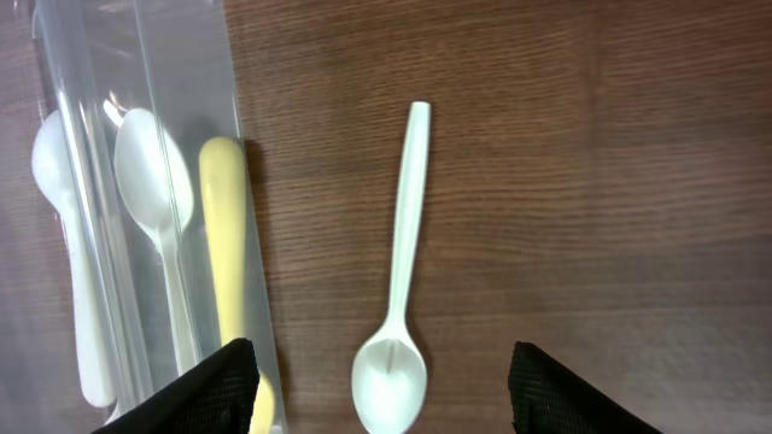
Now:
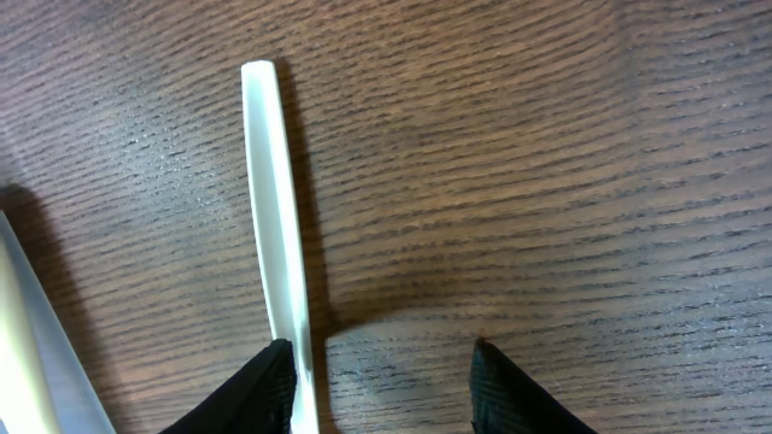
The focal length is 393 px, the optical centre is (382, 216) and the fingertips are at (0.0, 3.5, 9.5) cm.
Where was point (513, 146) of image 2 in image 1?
[537, 165]
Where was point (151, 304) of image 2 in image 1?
[315, 222]
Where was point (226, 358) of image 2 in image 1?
[354, 261]
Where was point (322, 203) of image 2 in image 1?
[435, 178]
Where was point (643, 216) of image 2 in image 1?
[594, 208]
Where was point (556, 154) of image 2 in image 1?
[557, 172]
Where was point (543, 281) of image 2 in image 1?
[542, 235]
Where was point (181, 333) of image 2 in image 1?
[329, 242]
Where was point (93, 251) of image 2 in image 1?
[288, 185]
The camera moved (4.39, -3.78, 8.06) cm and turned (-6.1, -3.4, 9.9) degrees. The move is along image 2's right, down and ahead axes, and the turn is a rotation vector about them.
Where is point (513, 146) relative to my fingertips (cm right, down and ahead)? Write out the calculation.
In image 1: (537, 165)
Lens distortion: small
With the camera's turn undone = (537, 165) rotated by (6.1, 3.4, -9.9) degrees = (553, 90)
Parallax in y = 90 - 146 = -56 px
Pixels from centre = 90 - 216 = -126 px
Depth = (focal length · move down - pixels from centre · move ahead) / parallax = (393 · (-3.78) - (-126) · 8.06) / (-56) = (-1485.54 - (-1015.56)) / (-56) = -469.98 / (-56) = 8.4 cm
Right of the camera = (x - centre x) · depth / focal length = (513 - 382) · 8.4 / 393 = 2.8 cm
Down from the camera = (y - centre y) · depth / focal length = (146 - 216) · 8.4 / 393 = -1.5 cm
Offset = (right, down, depth) - fingertips = (2.8, -1.5, 8.4) - (0.0, 3.5, 9.5) = (2.8, -5.0, -1.1) cm
Between the fingers? no
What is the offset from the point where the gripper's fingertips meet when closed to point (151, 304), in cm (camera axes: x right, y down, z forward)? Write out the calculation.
In image 1: (315, 222)
Lens distortion: small
With the camera's turn undone = (315, 222) rotated by (6.1, 3.4, -9.9) degrees = (337, 190)
Parallax in x = 337 - 151 = 186 px
Pixels from centre = 337 - 382 = -45 px
Depth = (focal length · move right - pixels from centre · move ahead) / parallax = (393 · 4.39 - (-45) · 8.06) / 186 = (1725.27 - (-362.7)) / 186 = 2087.97 / 186 = 11.2 cm
Right of the camera = (x - centre x) · depth / focal length = (151 - 382) · 11.2 / 393 = -6.6 cm
Down from the camera = (y - centre y) · depth / focal length = (304 - 216) · 11.2 / 393 = 2.5 cm
Offset = (right, down, depth) - fingertips = (-6.6, 2.5, 11.2) - (0.0, 3.5, 9.5) = (-6.6, -1.0, 1.7) cm
Between the fingers? no
